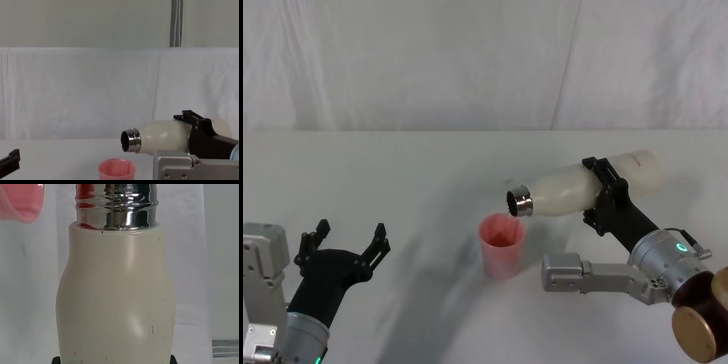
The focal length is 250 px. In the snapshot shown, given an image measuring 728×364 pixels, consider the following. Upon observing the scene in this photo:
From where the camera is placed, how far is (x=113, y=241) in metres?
0.11

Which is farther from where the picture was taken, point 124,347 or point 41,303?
point 41,303

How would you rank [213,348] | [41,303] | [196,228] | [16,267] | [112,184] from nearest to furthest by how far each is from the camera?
[112,184] < [16,267] < [41,303] < [196,228] < [213,348]

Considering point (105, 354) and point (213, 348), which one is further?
point (213, 348)

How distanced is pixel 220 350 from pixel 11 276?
0.69 m

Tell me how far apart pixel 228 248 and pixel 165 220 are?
1.094ft

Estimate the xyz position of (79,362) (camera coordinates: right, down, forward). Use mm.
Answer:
(-21, 46, 129)

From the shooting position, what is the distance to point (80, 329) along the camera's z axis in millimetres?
122

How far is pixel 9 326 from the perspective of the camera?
0.879 feet

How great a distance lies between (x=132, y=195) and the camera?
0.11 m

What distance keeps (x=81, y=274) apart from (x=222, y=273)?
2.445 ft

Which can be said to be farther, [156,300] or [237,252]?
[237,252]

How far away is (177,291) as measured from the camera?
0.54m

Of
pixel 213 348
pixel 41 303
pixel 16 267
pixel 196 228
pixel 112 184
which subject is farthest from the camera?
pixel 213 348

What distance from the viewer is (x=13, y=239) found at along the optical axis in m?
0.29

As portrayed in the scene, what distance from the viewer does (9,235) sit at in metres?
0.28

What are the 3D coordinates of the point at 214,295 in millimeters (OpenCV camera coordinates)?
(292, 66, 784)

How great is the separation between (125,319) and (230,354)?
76.8 centimetres

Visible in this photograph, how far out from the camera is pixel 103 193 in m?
0.11

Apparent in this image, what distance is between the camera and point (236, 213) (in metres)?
0.78

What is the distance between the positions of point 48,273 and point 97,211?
32.6 cm

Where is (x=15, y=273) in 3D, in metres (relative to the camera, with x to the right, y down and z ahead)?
(-0.123, 0.000, 0.289)

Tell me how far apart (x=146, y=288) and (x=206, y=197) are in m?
0.75
